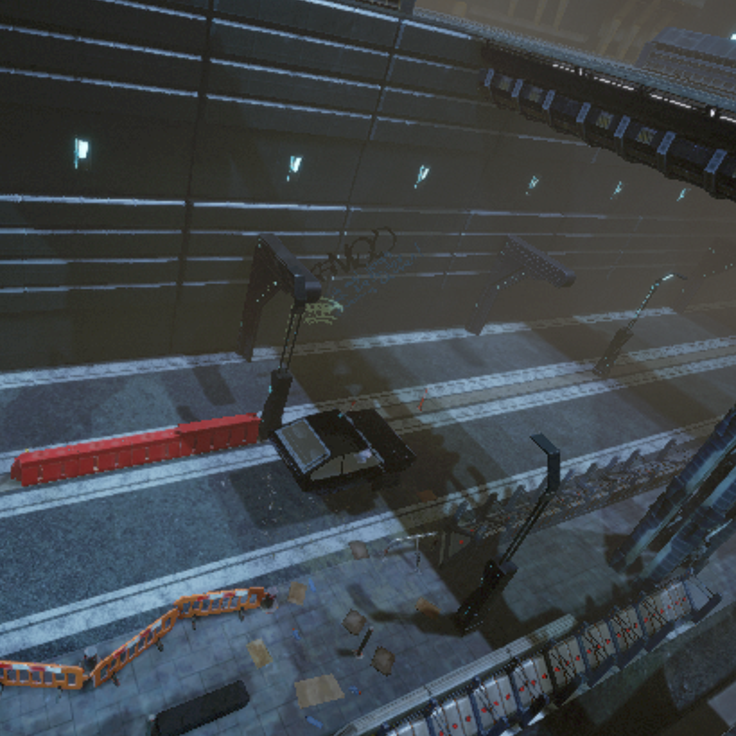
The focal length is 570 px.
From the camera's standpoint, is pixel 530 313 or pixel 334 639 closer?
pixel 334 639

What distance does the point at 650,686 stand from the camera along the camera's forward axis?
16.3m

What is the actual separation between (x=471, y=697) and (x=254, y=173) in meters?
15.3

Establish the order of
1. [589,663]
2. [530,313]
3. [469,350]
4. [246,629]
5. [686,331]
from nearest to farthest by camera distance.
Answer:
[246,629], [589,663], [469,350], [530,313], [686,331]

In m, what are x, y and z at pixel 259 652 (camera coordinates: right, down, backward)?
(-2.47, 6.30, -12.71)

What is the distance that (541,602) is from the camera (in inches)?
647

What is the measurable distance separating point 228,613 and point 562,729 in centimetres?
822

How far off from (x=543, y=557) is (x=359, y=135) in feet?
47.0

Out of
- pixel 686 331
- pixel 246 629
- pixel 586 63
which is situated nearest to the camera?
pixel 246 629

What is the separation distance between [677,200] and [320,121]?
22.8 m

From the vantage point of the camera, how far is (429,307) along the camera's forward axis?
1053 inches

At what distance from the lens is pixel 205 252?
18329mm

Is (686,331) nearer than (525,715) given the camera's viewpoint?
No

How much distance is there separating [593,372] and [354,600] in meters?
18.5

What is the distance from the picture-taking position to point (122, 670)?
1147cm

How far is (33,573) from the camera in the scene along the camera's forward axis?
40.7ft

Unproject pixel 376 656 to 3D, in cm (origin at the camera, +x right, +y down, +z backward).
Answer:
(10, 663, -1358)

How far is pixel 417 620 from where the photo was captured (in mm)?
14728

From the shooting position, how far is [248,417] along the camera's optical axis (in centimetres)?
1745

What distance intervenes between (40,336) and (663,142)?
18.5 m

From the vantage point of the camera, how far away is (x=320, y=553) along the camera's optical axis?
15.4 metres

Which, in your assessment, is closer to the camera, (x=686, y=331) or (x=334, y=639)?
(x=334, y=639)

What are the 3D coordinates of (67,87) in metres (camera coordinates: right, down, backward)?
(-7.54, -7.04, -13.36)
